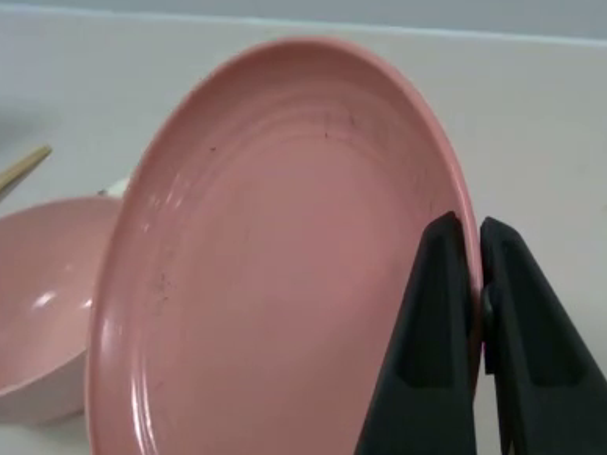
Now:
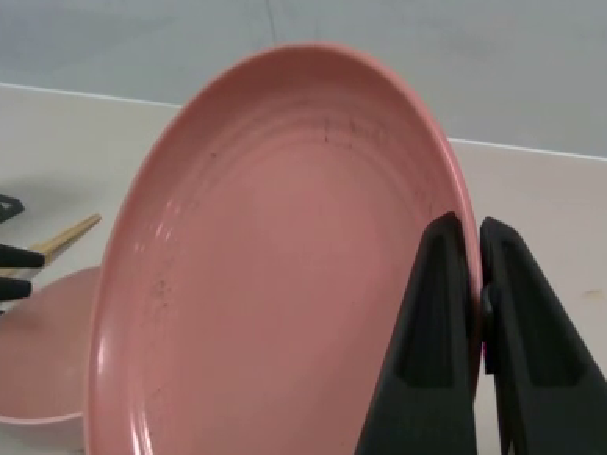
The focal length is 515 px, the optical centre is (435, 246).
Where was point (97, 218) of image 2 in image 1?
[48, 150]
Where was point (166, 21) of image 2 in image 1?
out of view
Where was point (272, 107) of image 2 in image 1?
moved
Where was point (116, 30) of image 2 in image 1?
out of view
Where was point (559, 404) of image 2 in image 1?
on the gripper
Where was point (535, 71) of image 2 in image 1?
out of view
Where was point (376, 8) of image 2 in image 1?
out of view
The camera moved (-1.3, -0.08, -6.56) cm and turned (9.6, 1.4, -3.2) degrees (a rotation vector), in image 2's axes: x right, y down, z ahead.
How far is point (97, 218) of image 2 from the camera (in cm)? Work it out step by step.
In image 1: (48, 150)
Lens distortion: small
Without the rotation = (48, 150) rotated by (-9.6, -1.4, 3.2) degrees = (40, 215)
Disparity in x = 40 - 97 = -57 px
Pixels from centre = 40 - 435 = -395 px
Depth = (focal length × move right - pixels from centre × move ahead) / disparity = (515 × (-1.3) - (-395) × (-6.56)) / (-57) = (-669.5 - 2591.2) / (-57) = -3260.7 / (-57) = 57.2 cm
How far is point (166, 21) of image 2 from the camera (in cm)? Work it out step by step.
In image 1: out of view, so can't triangulate
Depth by eye ≈ 74.8 cm
